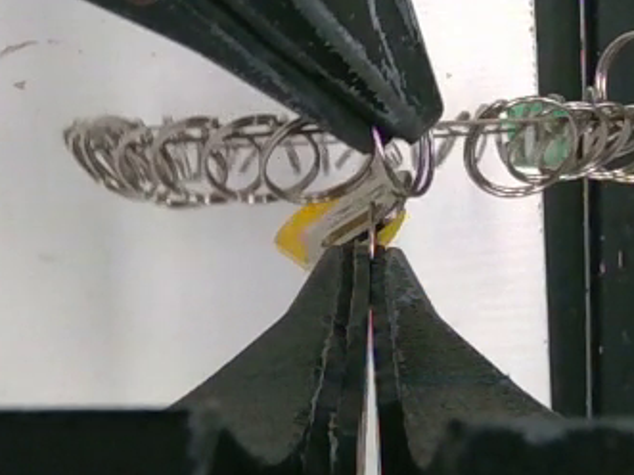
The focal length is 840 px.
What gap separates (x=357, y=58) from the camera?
0.12 meters

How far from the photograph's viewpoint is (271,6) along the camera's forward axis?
0.360ft

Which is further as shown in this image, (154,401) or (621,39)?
(154,401)

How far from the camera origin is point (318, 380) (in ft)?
0.29

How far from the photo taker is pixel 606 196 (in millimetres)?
385

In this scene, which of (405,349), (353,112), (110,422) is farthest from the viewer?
(353,112)

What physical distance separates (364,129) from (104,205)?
0.872ft

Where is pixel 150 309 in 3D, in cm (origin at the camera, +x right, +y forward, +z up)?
(-7.5, 39.0, -3.2)

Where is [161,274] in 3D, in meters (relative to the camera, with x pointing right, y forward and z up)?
(-0.070, 0.388, -0.016)

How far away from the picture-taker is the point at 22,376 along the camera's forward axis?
39.5cm

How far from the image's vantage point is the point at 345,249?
14.1cm

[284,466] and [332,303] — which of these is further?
[332,303]

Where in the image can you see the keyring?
(209, 159)

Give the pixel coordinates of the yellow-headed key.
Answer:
(309, 236)

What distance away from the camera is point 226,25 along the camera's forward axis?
0.11 meters

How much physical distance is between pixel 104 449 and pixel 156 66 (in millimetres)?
353

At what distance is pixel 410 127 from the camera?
13.7 centimetres

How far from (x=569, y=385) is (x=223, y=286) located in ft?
0.56

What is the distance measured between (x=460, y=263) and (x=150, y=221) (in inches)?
5.65
